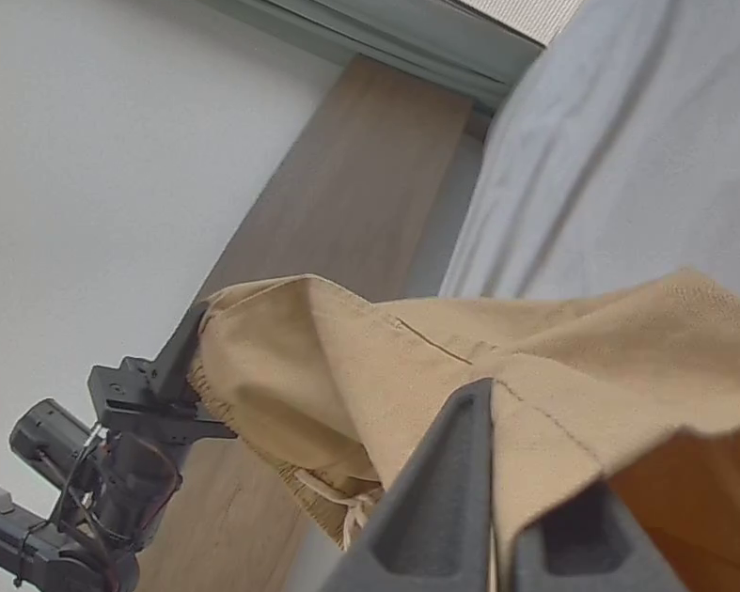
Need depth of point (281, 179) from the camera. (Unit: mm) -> 1203 mm
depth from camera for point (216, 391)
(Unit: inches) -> 12.6 in
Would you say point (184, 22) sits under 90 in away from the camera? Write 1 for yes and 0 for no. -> 1
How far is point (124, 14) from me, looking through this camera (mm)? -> 1334 mm
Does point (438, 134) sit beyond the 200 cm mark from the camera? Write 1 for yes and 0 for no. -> 0
